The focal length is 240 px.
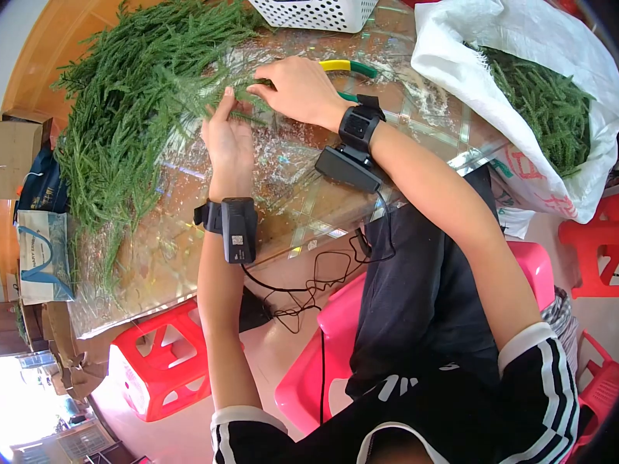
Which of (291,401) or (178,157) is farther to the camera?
(178,157)

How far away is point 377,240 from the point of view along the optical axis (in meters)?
0.420

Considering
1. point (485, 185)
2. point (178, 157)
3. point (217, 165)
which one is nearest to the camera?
point (217, 165)

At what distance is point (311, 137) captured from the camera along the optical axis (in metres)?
0.288

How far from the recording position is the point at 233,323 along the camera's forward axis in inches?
10.96

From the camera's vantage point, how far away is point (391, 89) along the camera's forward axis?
0.260 m

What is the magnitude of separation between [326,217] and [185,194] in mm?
229

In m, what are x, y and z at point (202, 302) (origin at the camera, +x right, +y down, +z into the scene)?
(-0.134, 0.090, 0.267)

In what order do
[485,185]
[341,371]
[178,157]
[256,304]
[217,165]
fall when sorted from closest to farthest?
1. [217,165]
2. [485,185]
3. [178,157]
4. [341,371]
5. [256,304]

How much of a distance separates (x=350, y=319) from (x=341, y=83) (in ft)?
1.475

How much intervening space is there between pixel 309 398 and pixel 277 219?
0.982 feet

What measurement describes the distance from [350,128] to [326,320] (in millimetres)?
410

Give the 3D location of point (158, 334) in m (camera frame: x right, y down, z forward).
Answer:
(-0.703, 0.492, 0.876)

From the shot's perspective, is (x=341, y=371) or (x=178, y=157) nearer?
(x=178, y=157)

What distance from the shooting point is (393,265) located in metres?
0.353

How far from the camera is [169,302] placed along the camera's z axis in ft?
1.157

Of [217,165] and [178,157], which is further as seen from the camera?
[178,157]

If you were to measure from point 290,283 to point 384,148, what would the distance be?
67.6 cm

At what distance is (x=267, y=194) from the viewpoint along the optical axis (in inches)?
11.82

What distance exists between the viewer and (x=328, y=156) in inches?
9.73

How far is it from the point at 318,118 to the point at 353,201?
0.346 feet

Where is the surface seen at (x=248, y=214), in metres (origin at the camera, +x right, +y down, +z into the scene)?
(-0.061, -0.018, 0.232)

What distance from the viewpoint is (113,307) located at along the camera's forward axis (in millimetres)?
402
